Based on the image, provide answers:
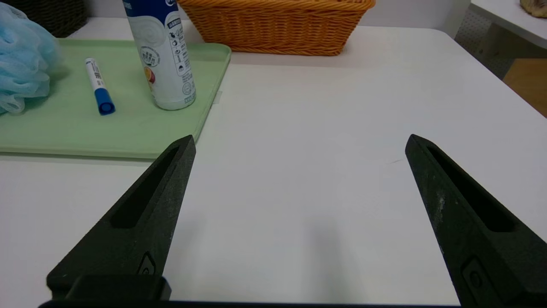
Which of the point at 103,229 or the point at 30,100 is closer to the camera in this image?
the point at 103,229

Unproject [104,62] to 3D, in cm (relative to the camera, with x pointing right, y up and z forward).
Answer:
(-25.6, 14.0, 41.3)

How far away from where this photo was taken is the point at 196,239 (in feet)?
0.665

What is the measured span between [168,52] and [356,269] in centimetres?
25.8

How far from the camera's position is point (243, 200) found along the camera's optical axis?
0.755 feet

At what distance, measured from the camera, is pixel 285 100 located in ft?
1.135

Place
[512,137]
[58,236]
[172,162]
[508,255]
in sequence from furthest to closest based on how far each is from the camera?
[512,137]
[58,236]
[172,162]
[508,255]

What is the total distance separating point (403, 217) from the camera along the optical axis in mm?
220

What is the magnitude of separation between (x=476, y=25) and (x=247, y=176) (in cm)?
95.6

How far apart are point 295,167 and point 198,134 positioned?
108 millimetres

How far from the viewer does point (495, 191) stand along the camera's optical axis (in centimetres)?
24.2

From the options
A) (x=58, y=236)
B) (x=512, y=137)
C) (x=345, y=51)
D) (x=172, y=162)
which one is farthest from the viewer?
(x=345, y=51)

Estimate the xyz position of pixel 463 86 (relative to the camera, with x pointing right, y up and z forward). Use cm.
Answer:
(26.1, 9.6, 38.3)

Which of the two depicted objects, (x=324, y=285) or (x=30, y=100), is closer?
(x=324, y=285)

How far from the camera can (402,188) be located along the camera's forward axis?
0.796 ft

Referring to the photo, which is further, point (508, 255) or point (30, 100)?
point (30, 100)

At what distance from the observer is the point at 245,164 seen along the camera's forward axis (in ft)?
0.855

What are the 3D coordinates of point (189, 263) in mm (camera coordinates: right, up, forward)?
(-59, -74, 189)

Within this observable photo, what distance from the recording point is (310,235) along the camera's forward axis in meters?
0.206

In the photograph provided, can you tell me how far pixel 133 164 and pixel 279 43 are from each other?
292 mm

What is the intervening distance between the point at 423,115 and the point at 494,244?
297 mm

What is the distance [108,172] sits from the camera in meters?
0.251

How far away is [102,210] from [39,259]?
4.8 cm
